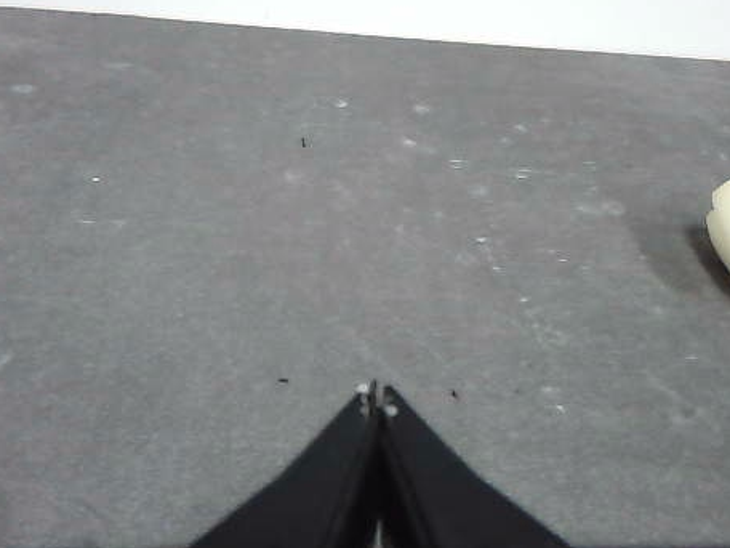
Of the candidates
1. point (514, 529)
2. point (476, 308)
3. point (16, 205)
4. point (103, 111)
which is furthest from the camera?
point (103, 111)

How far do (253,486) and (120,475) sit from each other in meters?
0.046

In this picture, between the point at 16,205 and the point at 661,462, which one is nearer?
the point at 661,462

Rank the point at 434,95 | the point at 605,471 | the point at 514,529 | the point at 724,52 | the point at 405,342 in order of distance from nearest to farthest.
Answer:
the point at 514,529, the point at 605,471, the point at 405,342, the point at 434,95, the point at 724,52

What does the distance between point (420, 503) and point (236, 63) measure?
0.577 metres

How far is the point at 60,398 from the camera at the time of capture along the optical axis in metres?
0.284

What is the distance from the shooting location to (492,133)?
53.9 cm

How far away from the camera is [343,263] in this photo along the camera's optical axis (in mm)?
380

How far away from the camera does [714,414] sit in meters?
0.310

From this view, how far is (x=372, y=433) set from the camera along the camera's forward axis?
0.111 m

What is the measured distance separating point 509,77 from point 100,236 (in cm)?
40.9

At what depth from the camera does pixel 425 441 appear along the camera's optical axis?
108mm

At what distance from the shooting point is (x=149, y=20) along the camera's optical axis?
2.270 feet

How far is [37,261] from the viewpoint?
0.357 metres

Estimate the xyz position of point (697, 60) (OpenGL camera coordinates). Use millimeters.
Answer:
(340, 219, -739)

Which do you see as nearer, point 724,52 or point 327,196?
point 327,196

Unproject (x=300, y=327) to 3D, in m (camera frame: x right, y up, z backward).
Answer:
(-0.030, -0.025, -0.332)

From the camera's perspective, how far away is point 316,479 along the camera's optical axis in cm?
9.6

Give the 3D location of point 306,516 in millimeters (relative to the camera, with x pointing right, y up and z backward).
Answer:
(-7, -29, -86)

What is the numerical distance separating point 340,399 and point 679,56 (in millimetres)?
620

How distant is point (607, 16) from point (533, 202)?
35.8 cm

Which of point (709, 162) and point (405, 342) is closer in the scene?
point (405, 342)

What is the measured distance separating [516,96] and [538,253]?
0.811 feet
